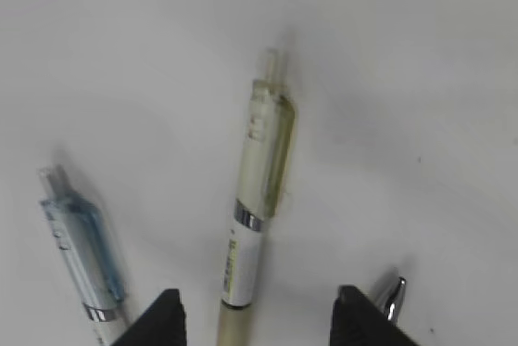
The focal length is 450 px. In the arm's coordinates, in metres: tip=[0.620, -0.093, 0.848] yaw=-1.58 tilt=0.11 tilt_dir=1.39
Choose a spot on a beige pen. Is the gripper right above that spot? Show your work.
Beige pen: at (249, 249)
Going straight down, the gripper lands at: (266, 227)
Error right in the image ≈ -0.006 m
Error up in the image ≈ -0.009 m
Image right, in the arm's axes = (cos(yaw), sin(yaw)) = (cos(-1.58), sin(-1.58)) = (-0.009, -1.000)
Image up, in the arm's axes = (-sin(yaw), cos(yaw)) = (1.000, -0.009)
Move = error right · image right + error up · image up = -0.006 · (-0.009, -1.000) + (-0.009) · (1.000, -0.009) = (-0.009, 0.006) m
New position = tip + move = (0.620, -0.093) + (-0.009, 0.006) = (0.611, -0.087) m
Distance to move = √((-0.009)² + 0.006²) = 0.011 m
Lined up (within 0.02 m)? 0.011 < 0.02, so yes
